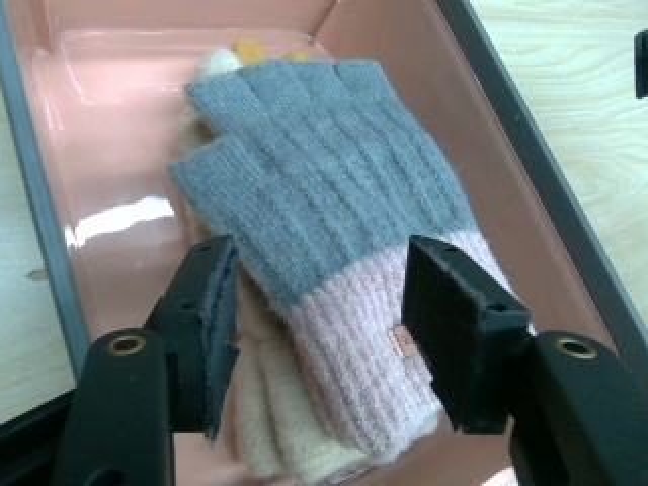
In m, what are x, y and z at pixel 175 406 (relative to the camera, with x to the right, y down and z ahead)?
(-0.025, 0.027, 0.071)

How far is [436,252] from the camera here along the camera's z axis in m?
0.093

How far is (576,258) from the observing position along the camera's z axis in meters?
0.193

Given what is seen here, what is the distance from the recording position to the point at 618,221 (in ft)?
1.218

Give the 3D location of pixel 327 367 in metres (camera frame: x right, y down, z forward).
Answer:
(0.001, 0.036, 0.129)

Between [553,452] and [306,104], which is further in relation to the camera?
[306,104]

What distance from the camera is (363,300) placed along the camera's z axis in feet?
0.446

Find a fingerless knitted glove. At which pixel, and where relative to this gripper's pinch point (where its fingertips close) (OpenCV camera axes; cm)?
(331, 171), offset (0.3, -3.3, 4.6)

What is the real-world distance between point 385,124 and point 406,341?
9.3 centimetres

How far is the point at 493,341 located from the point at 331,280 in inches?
2.63

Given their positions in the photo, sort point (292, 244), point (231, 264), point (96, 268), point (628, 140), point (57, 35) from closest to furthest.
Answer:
point (231, 264) → point (292, 244) → point (96, 268) → point (57, 35) → point (628, 140)

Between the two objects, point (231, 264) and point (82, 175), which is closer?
point (231, 264)

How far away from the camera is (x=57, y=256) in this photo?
0.099 metres

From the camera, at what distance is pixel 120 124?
0.205m

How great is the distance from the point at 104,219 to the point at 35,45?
0.298 feet

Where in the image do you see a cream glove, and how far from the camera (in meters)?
(278, 426), 0.153 meters

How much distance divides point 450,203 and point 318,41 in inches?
6.49

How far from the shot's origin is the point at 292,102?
0.597 ft

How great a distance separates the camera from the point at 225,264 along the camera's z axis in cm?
9.1
